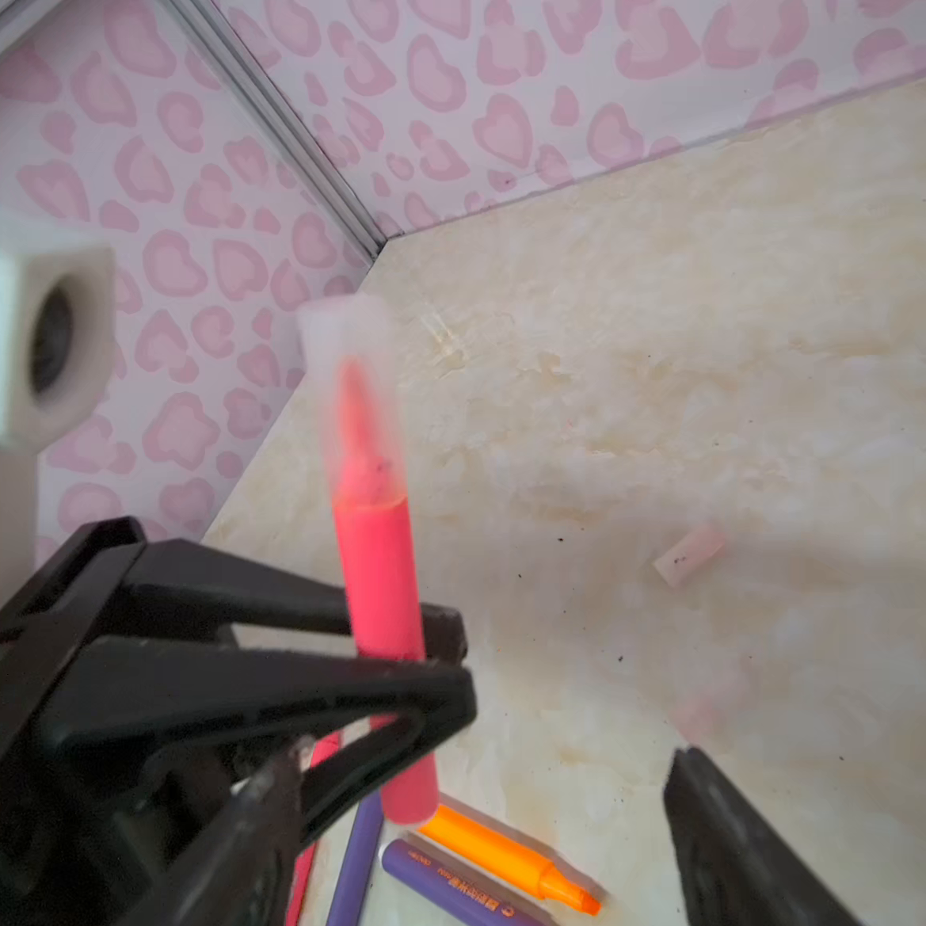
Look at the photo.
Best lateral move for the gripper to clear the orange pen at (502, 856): left.
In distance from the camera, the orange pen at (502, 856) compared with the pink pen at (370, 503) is farther.
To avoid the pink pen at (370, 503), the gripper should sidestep right.
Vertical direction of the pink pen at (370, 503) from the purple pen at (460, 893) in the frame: up
